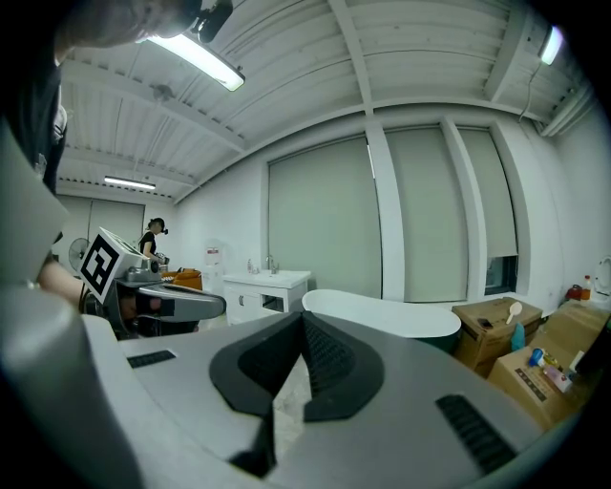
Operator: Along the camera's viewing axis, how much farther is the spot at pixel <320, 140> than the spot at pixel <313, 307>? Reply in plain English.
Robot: Depth-wise, the spot at pixel <320, 140> exceeds the spot at pixel <313, 307> by 0.53m.
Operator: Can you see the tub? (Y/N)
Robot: Y
